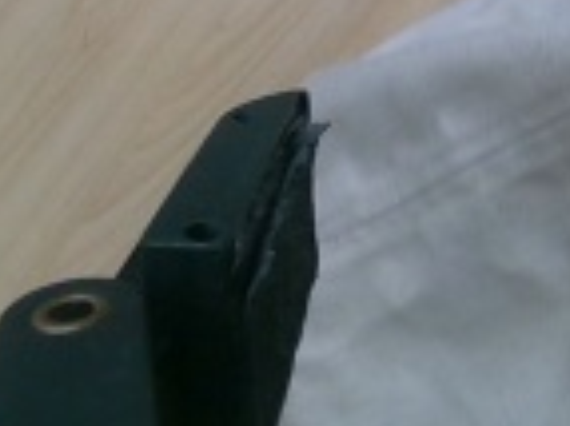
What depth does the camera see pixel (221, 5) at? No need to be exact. 32 cm
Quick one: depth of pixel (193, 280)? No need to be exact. 8 cm
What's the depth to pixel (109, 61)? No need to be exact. 33 cm
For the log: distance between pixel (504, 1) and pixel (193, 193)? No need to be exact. 20 cm
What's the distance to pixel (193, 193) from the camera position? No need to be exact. 8 cm
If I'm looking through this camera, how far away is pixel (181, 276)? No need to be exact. 8 cm
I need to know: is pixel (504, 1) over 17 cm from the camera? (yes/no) yes
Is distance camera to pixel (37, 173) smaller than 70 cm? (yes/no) yes
